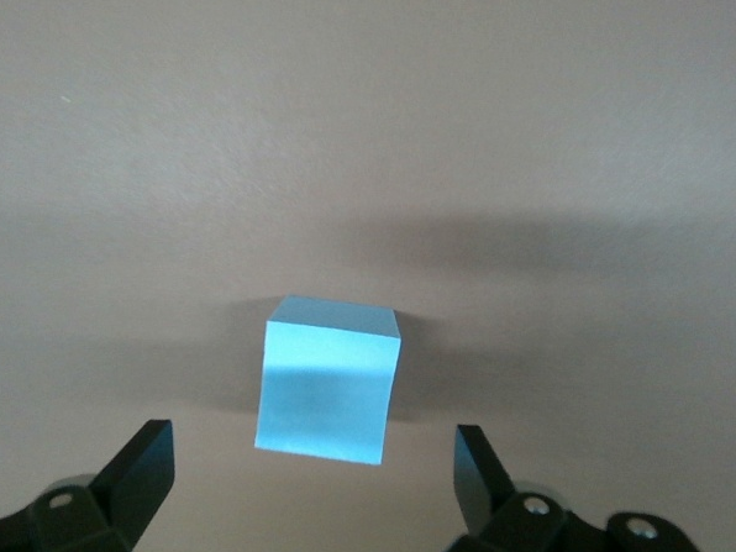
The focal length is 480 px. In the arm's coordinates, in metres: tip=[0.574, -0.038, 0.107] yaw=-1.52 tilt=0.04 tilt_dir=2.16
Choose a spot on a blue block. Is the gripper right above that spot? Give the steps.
Blue block: pixel (326, 384)
Where the gripper would land: (323, 410)
Error right in the image: about 0.003 m
Error up in the image: about 0.012 m
Image right, in the arm's axes = (cos(yaw), sin(yaw)) = (cos(-1.52), sin(-1.52)) = (0.051, -0.999)
Image up, in the arm's axes = (-sin(yaw), cos(yaw)) = (0.999, 0.051)
Move = error right * image right + error up * image up = 0.003 * (0.051, -0.999) + 0.012 * (0.999, 0.051) = (0.012, -0.002) m
New position = tip + move = (0.574, -0.038) + (0.012, -0.002) = (0.586, -0.040) m
Distance to move = sqrt(0.012^2 + (-0.002)^2) = 0.012 m
Lined up (within 0.02 m)? 0.012 < 0.02, so yes
